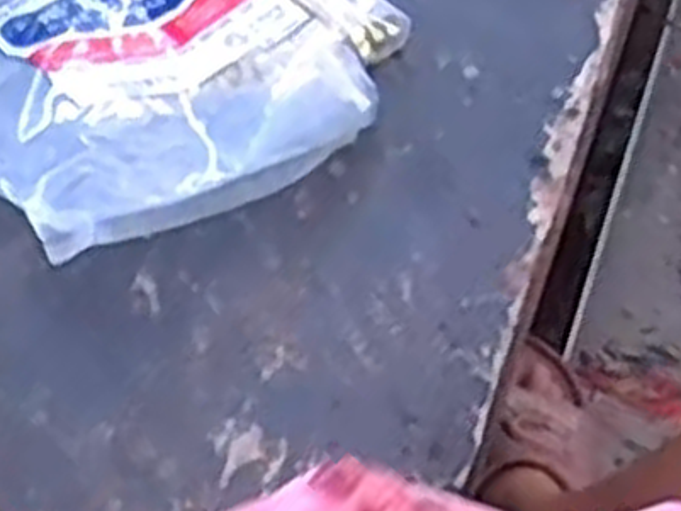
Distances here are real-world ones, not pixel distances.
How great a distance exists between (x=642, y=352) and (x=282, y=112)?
2.146 feet

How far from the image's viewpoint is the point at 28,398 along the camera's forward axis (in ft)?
1.552

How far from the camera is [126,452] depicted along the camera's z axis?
18.00 inches

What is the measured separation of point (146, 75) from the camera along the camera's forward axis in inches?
20.68

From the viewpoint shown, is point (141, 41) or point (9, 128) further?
point (141, 41)

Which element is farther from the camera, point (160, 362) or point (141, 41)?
point (141, 41)

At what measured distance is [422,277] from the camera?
1.605 feet

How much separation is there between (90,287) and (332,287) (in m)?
0.095

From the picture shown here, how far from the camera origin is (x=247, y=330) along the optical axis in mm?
483

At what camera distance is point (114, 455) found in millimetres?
457

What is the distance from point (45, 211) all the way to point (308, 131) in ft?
0.380

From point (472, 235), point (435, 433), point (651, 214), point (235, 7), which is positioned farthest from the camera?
point (651, 214)

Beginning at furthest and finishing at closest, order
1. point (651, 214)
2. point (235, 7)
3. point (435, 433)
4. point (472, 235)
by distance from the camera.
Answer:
point (651, 214) > point (235, 7) > point (472, 235) > point (435, 433)

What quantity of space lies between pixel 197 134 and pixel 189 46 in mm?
64

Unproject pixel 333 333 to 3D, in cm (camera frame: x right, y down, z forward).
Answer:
(-0.3, 2.9, 47.9)

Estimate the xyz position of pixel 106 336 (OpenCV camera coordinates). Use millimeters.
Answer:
(-89, 31, 487)

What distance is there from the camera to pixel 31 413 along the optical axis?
0.469 metres

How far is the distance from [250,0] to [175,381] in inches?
6.99

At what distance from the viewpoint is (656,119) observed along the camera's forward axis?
4.011 feet

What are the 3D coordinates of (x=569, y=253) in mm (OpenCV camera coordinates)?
(176, -1, 989)

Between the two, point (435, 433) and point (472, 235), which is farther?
point (472, 235)

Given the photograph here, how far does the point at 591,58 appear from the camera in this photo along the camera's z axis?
21.57 inches

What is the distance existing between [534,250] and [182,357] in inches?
5.51
